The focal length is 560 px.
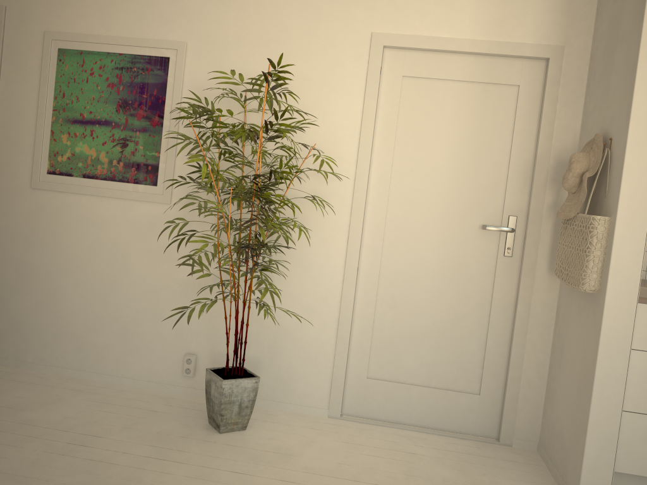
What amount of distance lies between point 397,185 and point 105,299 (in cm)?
173

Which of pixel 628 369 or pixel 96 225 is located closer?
pixel 628 369

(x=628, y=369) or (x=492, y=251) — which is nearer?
(x=628, y=369)

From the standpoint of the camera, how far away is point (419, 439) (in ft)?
9.24

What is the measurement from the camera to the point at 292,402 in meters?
3.01

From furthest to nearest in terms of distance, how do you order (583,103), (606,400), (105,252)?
(105,252)
(583,103)
(606,400)

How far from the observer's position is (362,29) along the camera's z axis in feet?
9.51

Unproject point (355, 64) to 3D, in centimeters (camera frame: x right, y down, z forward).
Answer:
(17, -91, 291)

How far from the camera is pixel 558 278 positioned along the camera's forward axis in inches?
104

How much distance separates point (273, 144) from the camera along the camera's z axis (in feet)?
9.77

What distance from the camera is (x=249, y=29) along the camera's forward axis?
9.76 ft

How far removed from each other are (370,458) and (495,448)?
716 mm

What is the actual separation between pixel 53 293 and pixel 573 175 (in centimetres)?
278

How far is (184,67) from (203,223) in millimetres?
846

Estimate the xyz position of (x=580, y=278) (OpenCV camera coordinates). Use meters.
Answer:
(1.06, 0.17, 2.30)

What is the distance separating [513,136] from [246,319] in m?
1.69

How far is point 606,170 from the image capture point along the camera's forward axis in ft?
7.75

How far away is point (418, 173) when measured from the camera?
2921mm

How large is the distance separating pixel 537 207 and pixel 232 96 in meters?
1.60

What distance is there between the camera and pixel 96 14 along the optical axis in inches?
121

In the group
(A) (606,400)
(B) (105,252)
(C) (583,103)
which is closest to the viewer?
(A) (606,400)

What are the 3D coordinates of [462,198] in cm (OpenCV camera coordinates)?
(72, -21, 290)

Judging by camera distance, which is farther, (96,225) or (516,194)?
(96,225)
